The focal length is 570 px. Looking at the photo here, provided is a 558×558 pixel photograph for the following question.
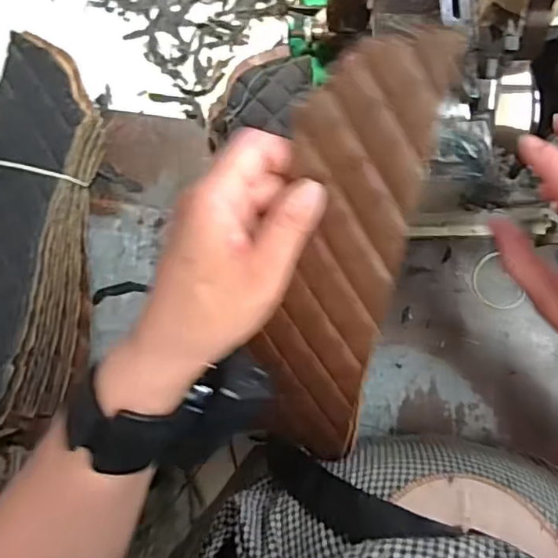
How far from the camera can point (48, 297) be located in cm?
44.0

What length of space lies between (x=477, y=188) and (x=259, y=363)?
180mm

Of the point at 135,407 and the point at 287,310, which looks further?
the point at 287,310

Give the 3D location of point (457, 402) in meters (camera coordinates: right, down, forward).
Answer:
(0.149, 0.099, 0.463)

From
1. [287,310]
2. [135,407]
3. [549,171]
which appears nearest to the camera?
[549,171]

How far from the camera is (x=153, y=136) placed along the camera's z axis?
19.73 inches

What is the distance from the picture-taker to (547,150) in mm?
252

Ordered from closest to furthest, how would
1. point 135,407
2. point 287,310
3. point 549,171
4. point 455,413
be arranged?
point 549,171
point 135,407
point 287,310
point 455,413

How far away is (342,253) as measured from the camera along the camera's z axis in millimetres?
297

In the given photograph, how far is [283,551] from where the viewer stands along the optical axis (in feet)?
1.086

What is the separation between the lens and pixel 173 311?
26.1cm

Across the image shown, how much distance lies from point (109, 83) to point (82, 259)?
156 millimetres

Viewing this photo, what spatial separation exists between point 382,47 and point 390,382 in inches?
11.49

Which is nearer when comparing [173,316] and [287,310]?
[173,316]

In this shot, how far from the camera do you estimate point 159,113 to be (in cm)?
50.1

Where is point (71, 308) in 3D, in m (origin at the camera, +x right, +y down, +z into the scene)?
(-0.154, 0.019, 0.465)

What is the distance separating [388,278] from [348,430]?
105 mm

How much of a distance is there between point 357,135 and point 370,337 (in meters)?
0.111

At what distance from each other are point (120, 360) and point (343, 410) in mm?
134

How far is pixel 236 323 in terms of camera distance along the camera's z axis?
26.4 centimetres

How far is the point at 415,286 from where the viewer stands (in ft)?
1.557

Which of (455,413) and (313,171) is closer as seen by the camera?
(313,171)

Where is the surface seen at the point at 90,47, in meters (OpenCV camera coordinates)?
(-0.160, -0.205, 0.508)
